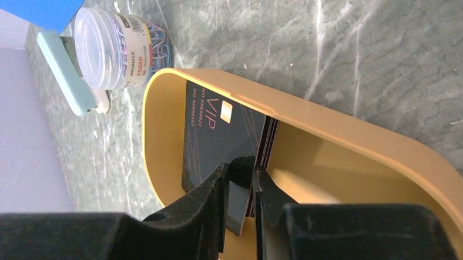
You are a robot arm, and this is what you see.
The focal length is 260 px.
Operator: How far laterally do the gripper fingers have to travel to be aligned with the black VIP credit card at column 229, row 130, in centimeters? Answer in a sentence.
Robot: The lateral shift required before the jaws line up with the black VIP credit card at column 229, row 130 is 0.7 centimetres to the left.
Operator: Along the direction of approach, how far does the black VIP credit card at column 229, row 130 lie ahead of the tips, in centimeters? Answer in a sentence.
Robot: The forward offset of the black VIP credit card at column 229, row 130 from the gripper's fingertips along the gripper's axis is 1.5 centimetres.
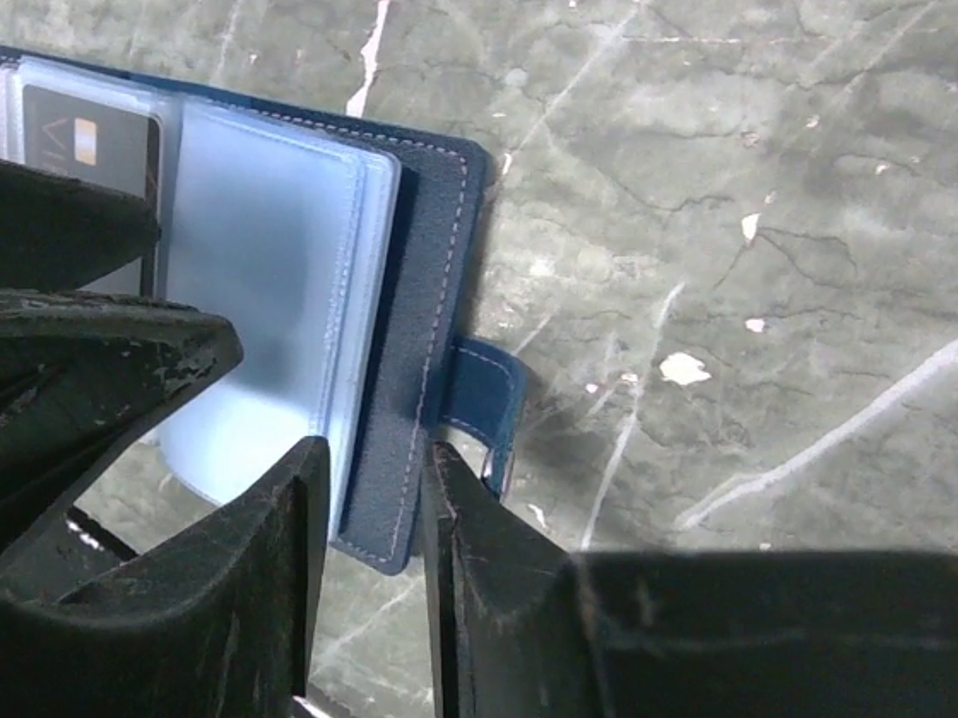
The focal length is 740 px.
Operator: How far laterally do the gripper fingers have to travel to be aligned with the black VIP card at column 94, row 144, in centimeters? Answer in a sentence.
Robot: The lateral shift required before the jaws line up with the black VIP card at column 94, row 144 is 7.4 centimetres to the left.
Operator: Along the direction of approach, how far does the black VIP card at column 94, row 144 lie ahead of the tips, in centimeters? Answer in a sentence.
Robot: The forward offset of the black VIP card at column 94, row 144 from the gripper's fingertips along the gripper's axis is 8.4 centimetres.
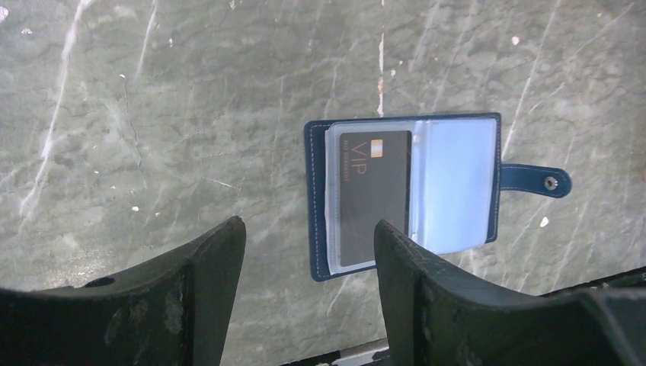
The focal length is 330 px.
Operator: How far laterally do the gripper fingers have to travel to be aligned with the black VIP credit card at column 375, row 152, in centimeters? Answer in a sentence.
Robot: The lateral shift required before the jaws line up with the black VIP credit card at column 375, row 152 is 4.0 centimetres to the right.
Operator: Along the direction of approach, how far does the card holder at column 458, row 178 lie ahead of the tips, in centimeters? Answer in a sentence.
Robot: The forward offset of the card holder at column 458, row 178 from the gripper's fingertips along the gripper's axis is 7.3 centimetres.
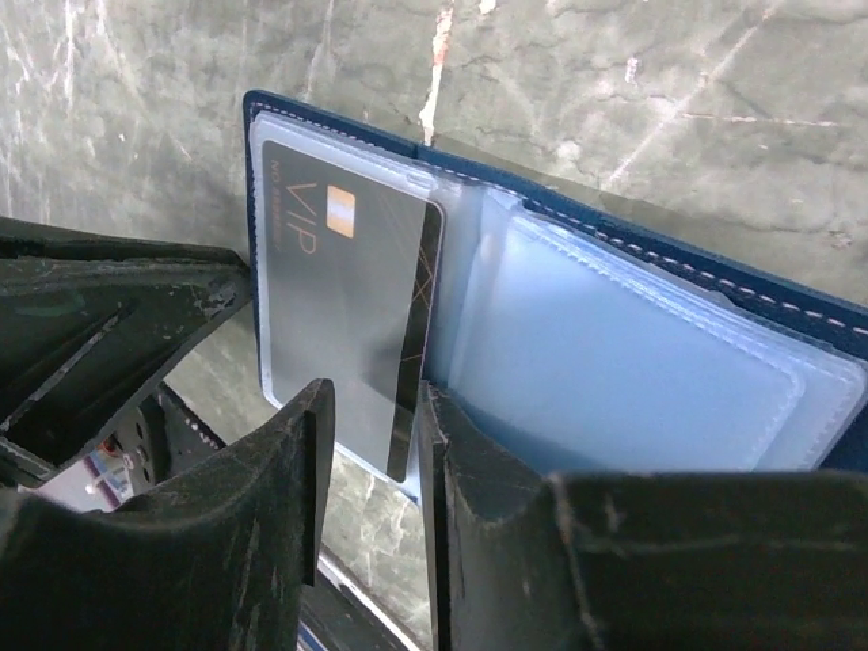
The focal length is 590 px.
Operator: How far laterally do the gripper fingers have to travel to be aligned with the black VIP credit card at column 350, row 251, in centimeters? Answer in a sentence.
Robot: The lateral shift required before the jaws line up with the black VIP credit card at column 350, row 251 is 0.6 centimetres to the left.
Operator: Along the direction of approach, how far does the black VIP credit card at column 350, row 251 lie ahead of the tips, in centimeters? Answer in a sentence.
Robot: The forward offset of the black VIP credit card at column 350, row 251 from the gripper's fingertips along the gripper's axis is 2.1 centimetres.
